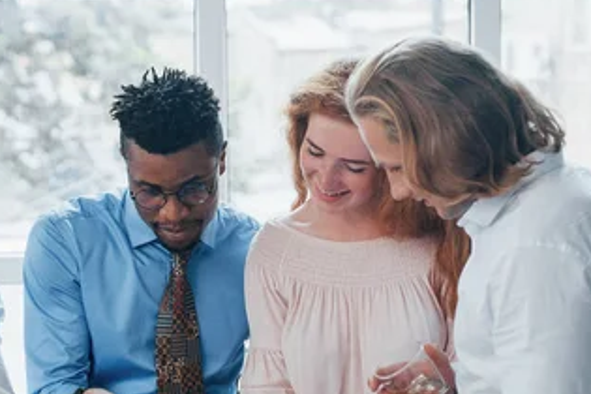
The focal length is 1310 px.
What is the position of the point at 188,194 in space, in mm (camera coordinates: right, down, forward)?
(-205, -6, 2499)

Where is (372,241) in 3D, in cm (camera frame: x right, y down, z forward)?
(14, 8, 246)

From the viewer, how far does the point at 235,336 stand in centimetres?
263

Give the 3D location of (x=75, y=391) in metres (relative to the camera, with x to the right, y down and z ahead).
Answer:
(-0.41, 0.36, 2.40)

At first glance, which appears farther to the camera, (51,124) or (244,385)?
(51,124)

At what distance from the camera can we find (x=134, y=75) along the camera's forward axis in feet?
11.4

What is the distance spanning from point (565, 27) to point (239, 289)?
1.45 metres

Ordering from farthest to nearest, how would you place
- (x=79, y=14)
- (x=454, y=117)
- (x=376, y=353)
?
(x=79, y=14) → (x=376, y=353) → (x=454, y=117)

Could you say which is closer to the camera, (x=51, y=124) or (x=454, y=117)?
(x=454, y=117)

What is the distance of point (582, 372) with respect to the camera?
1628 mm

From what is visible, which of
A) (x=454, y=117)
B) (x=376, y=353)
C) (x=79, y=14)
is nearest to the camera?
(x=454, y=117)

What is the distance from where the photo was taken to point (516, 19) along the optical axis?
3.61m

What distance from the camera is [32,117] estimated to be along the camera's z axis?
11.3ft

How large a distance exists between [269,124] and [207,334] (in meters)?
1.04

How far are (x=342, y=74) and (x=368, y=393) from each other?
59 centimetres

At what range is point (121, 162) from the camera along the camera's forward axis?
11.5 ft

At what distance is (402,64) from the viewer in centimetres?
179

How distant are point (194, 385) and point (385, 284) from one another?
45cm

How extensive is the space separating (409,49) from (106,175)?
1798 mm

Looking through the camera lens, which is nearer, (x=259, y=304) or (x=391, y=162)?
(x=391, y=162)

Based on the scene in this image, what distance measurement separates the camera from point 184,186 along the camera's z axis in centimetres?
249

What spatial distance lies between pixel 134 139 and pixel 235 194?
1.06m

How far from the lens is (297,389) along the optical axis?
2.39 metres
